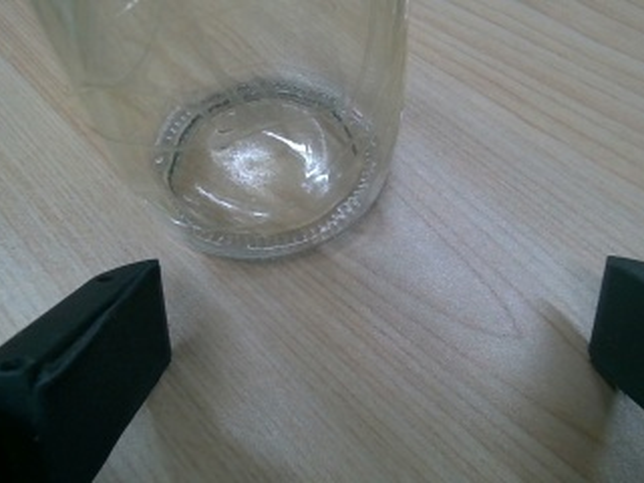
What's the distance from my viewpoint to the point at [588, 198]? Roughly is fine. 0.11m
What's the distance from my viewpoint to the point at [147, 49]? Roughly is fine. 0.13m
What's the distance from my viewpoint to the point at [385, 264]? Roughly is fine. 0.10m
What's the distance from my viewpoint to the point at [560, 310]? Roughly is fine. 0.10m
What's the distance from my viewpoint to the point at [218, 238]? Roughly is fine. 0.11m
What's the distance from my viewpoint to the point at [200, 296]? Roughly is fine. 0.10m
